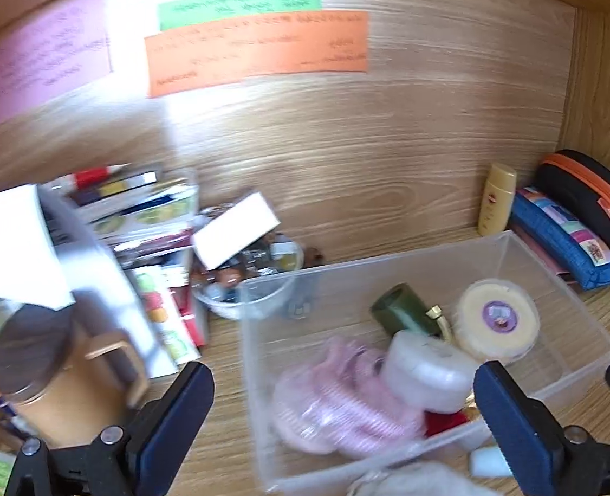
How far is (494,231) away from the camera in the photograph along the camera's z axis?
1.268ft

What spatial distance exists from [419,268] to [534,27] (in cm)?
34.6

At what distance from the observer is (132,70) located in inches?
9.77

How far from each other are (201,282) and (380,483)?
0.718 feet

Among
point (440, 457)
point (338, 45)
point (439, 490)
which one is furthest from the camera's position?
point (338, 45)

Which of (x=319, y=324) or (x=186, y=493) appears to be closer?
(x=186, y=493)

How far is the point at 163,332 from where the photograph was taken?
27.1cm

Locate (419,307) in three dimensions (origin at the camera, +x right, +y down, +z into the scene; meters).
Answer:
(0.088, 0.045, 0.243)

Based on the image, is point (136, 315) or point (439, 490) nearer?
point (439, 490)

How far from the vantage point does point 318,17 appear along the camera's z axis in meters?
0.26

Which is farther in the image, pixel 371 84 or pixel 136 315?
pixel 371 84

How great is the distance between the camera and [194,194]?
0.26m

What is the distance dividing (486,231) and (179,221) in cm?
37.0

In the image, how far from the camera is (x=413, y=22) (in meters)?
0.27

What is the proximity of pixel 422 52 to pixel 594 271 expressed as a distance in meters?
0.30

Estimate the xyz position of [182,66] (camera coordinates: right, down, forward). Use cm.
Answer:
(-11.5, -16.5, 26.0)

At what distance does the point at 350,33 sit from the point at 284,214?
202 mm

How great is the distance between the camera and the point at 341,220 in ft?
1.25

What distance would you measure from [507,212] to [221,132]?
344 millimetres

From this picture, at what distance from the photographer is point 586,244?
0.913 feet

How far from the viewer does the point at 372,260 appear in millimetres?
268

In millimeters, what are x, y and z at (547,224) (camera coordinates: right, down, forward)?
(284, -33, 319)

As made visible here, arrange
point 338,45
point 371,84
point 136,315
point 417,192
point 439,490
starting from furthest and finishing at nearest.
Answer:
1. point 417,192
2. point 371,84
3. point 338,45
4. point 136,315
5. point 439,490
